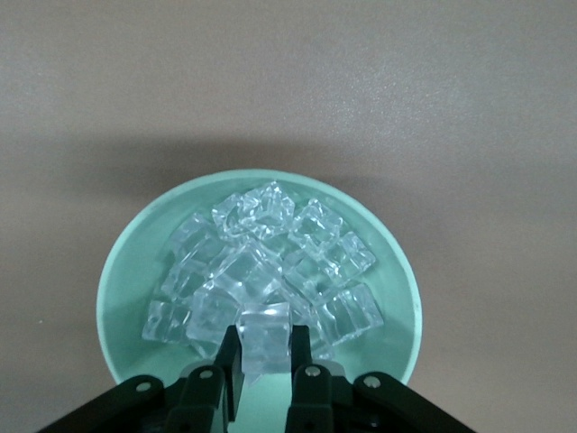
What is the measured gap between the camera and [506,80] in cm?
16.7

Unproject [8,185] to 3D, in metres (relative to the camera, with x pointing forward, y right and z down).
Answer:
(0.187, -0.153, -0.018)

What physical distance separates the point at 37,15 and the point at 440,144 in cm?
20.7

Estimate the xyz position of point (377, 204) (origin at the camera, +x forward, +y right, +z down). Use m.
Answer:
(0.182, 0.045, -0.007)

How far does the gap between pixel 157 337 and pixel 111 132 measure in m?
0.107

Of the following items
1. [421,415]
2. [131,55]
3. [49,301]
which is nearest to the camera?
[421,415]

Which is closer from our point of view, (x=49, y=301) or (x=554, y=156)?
(x=554, y=156)

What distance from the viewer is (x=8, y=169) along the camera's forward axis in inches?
7.28

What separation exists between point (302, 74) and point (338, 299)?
0.111 meters

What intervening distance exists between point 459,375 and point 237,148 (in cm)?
18.2

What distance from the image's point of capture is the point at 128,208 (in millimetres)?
188

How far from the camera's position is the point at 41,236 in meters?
0.193

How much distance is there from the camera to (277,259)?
0.166 meters

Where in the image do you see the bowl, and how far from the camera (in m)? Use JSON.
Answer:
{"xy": [123, 289], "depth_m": 0.154}

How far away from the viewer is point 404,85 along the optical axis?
169mm

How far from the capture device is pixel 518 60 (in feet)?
0.541

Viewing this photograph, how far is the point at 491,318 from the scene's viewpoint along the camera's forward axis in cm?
19.5

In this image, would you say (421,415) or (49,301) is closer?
(421,415)
